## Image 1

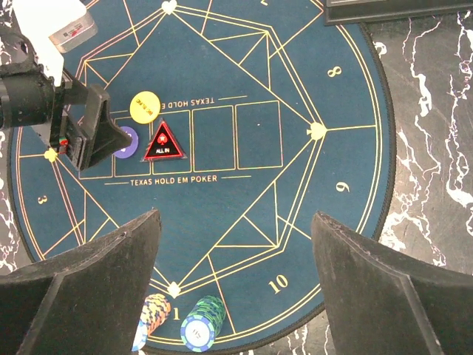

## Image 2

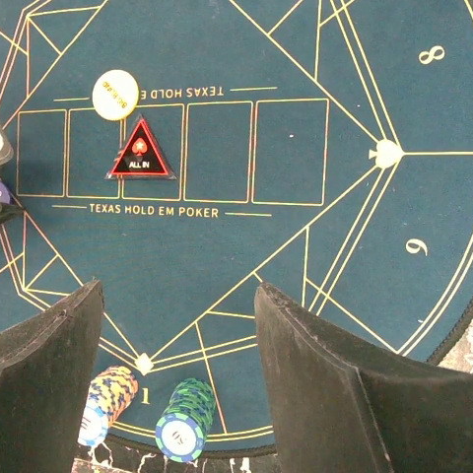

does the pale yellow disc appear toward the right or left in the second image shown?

Left.

